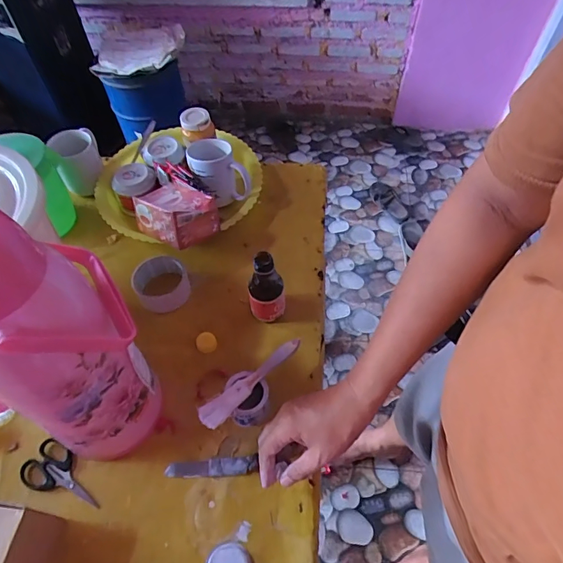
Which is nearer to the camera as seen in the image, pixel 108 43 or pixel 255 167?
pixel 255 167

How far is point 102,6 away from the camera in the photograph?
76.27 inches

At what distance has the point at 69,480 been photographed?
542 mm

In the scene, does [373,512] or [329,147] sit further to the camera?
[329,147]

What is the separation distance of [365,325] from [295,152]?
91.4cm

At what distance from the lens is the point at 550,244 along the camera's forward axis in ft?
0.868

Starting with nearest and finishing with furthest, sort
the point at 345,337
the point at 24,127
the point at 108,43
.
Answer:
the point at 345,337 < the point at 108,43 < the point at 24,127

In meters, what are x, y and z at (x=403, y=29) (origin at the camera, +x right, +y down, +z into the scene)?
(0.489, -1.016, 1.717)

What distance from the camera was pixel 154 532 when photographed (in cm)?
51.3

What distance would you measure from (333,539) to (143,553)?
771mm

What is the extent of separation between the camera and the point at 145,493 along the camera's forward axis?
21.13 inches

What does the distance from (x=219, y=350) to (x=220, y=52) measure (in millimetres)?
1720

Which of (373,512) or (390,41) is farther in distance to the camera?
(390,41)

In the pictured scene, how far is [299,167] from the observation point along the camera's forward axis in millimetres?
852

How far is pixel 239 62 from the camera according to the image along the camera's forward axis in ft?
6.445

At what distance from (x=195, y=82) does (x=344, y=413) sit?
1.956 meters

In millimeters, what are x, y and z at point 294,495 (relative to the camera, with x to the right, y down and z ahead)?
(16, 264, 526)

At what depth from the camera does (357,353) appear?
4.642 feet

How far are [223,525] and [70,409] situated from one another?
237 millimetres

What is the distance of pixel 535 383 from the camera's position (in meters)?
0.288

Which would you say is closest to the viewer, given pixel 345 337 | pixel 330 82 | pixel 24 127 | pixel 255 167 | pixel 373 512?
pixel 255 167

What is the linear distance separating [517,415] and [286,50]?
6.403ft

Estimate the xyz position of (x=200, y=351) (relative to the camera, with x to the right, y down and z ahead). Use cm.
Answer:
(-12.2, 10.6, 64.5)
